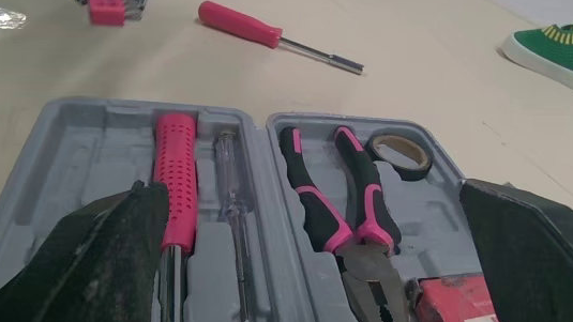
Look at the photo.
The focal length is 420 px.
So how long's the black tape roll at 400,143, in mm? Answer in JSON. -> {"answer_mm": 45}
How far are the black tape roll at 400,143 and the pink dotted driver handle at 176,127 from each other, in mm? Answer in JSON. -> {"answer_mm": 155}
Which is farther away in this picture, the black tape roll at 400,143 or the pink dotted driver handle at 176,127? Answer in JSON. -> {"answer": "black tape roll"}
